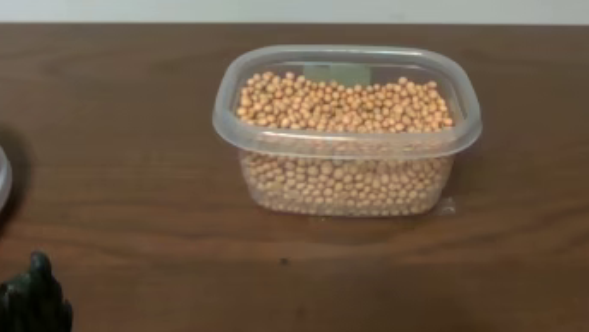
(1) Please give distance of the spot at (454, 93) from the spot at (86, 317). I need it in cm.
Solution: About 25.1 cm.
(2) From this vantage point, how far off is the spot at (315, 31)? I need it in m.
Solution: About 0.593 m.
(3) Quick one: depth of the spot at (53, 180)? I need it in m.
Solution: About 0.396 m.
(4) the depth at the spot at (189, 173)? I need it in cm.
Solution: About 40.0 cm.
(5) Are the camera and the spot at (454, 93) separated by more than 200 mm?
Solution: Yes.
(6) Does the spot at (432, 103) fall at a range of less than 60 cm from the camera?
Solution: Yes.
